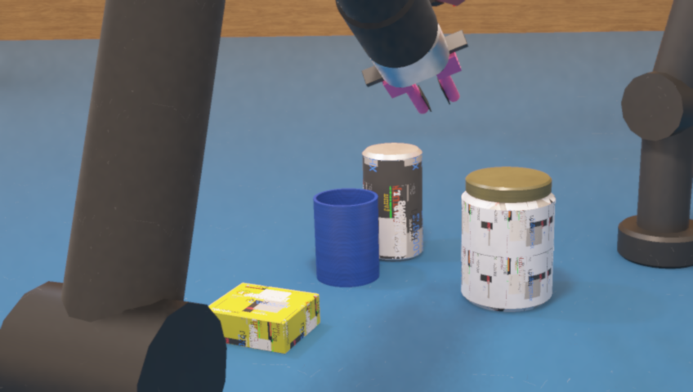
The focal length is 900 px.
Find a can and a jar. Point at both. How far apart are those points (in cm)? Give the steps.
Can: at (396, 198), depth ≈ 97.2 cm
Jar: at (507, 238), depth ≈ 83.0 cm
Offset across the image ≈ 10.2 cm
Depth offset = 97.2 - 83.0 = 14.2 cm
Distance = sqrt(offset across the image^2 + depth offset^2) = sqrt(10.2^2 + 14.2^2) = 17.5 cm
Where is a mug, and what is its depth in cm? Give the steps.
Location: (346, 237)
Opposite edges: (345, 189), (347, 287)
Apparent size = sqrt((347 - 345)^2 + (287 - 189)^2) = 98 px
Physical size ≈ 10.9 cm
Distance from the camera = focal length * physical size / apparent size = 900 * 10.9 / 98 = 100.1 cm
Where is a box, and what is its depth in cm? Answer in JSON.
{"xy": [266, 317], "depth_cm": 78.8}
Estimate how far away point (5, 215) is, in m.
1.218
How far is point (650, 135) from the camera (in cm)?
92.6
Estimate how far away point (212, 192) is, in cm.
129.6
